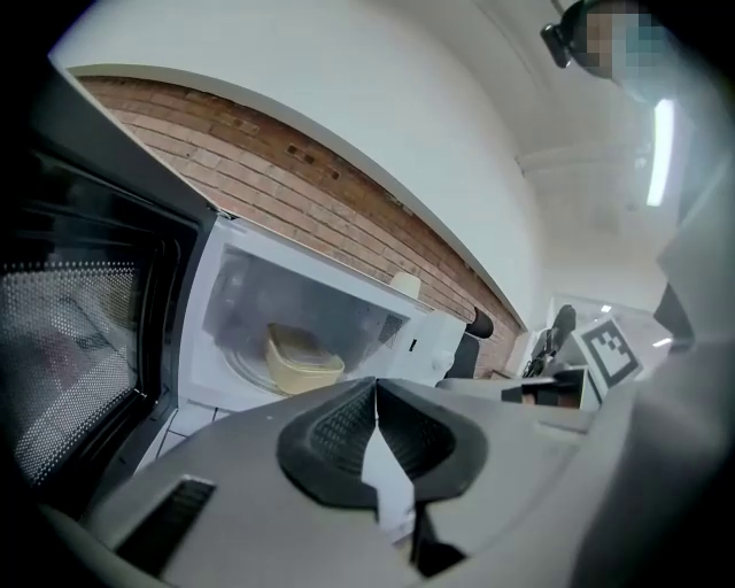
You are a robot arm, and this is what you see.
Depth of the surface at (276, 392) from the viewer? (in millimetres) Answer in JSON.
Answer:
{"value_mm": 213}
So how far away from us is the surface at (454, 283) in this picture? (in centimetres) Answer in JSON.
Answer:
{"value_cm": 106.0}
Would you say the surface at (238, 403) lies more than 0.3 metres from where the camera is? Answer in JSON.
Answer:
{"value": false}
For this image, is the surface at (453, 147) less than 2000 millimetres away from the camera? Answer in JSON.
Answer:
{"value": true}
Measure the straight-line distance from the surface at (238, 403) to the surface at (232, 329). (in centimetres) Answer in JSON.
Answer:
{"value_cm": 19.4}
